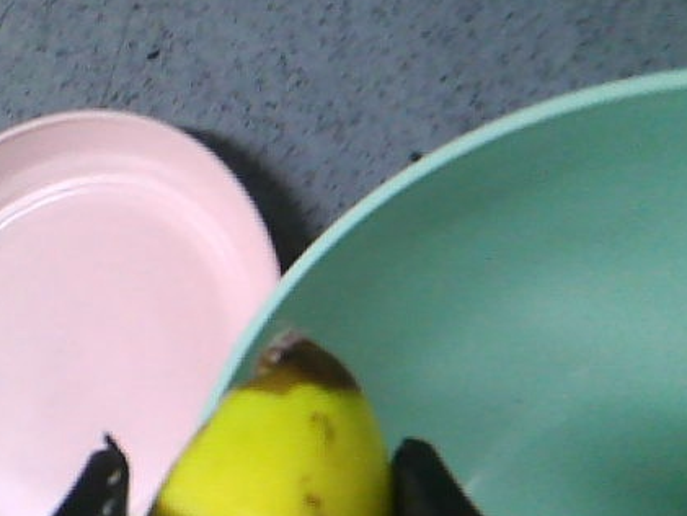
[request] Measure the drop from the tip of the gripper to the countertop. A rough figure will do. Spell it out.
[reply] One hundred thirty-eight millimetres
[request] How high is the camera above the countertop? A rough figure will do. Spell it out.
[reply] Two hundred forty-nine millimetres
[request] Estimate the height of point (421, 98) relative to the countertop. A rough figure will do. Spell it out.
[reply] Zero millimetres
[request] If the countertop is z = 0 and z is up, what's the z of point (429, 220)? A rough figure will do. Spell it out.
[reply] Eighty-two millimetres
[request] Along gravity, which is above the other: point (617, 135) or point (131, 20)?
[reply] Point (617, 135)
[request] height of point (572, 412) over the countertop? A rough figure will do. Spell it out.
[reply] Seventeen millimetres
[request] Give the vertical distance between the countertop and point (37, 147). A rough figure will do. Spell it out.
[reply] Twenty-three millimetres
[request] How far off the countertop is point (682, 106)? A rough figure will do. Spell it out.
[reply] Ninety-one millimetres
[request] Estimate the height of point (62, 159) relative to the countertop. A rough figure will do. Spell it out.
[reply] Eighteen millimetres
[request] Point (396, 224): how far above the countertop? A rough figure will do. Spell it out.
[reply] Eighty-seven millimetres
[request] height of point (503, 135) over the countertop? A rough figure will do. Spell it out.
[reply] Ninety-six millimetres
